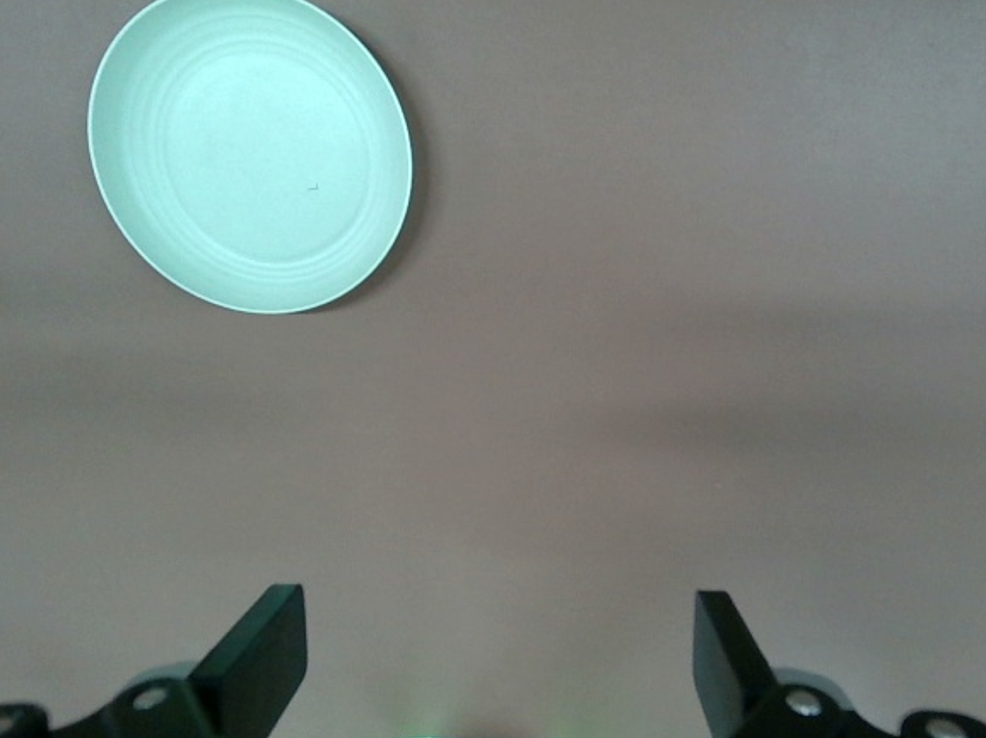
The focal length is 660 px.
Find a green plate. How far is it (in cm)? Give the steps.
Location: (248, 146)
Edges: (136, 250), (363, 46)
Apparent span = √((363 − 136)² + (250 − 46)²) = 305 px
True span ≈ 22.7 cm
Depth = focal length × true span / apparent span = 660 × 22.7 / 305 = 49.1 cm
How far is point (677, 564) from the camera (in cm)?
60.5
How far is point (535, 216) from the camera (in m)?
0.508
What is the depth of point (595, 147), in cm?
49.5
